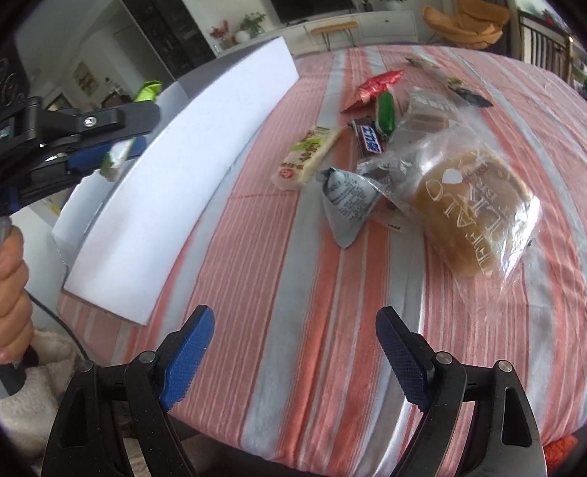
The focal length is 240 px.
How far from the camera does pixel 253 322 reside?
157 mm

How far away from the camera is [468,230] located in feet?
0.293

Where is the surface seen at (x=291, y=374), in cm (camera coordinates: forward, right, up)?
(12.9, -0.1, -8.3)

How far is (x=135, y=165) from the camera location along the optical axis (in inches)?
6.51

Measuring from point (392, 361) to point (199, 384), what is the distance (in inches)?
5.41

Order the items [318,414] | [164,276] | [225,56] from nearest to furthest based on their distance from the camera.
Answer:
[318,414], [164,276], [225,56]

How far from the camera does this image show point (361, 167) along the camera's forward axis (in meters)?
0.137

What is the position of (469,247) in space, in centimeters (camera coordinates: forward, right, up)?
(9.0, 8.4, -0.4)

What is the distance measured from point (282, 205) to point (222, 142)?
124mm

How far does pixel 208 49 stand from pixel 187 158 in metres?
3.214

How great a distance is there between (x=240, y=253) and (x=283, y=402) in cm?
12.0

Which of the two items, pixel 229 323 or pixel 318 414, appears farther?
pixel 229 323

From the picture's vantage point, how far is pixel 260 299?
0.540 feet

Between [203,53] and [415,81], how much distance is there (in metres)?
3.241

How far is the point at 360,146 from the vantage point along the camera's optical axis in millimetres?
193

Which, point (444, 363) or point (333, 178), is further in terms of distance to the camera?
point (333, 178)

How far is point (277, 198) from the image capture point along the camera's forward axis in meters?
0.213

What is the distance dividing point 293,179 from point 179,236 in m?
0.129

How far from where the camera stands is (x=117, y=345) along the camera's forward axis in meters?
0.187

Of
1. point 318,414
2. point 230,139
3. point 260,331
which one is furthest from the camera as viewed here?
point 230,139

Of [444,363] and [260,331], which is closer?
[444,363]

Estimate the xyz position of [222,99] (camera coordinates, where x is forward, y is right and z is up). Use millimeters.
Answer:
(239, -84, 166)

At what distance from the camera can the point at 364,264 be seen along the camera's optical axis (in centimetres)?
15.3
